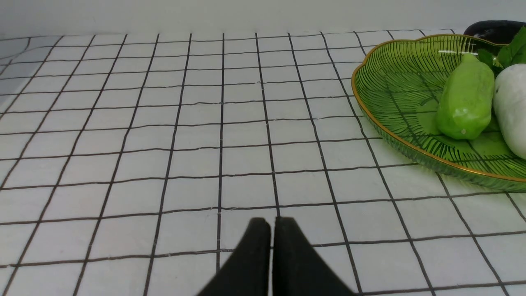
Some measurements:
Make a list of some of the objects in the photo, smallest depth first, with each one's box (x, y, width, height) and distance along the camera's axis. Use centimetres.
- green vegetable: [436, 54, 58, 86]; 33.2 cm
- green basket: [351, 34, 175, 157]; 42.1 cm
- green leaf: [478, 49, 16, 19]; 42.8 cm
- dark purple eggplant: [464, 20, 62, 24]; 45.9 cm

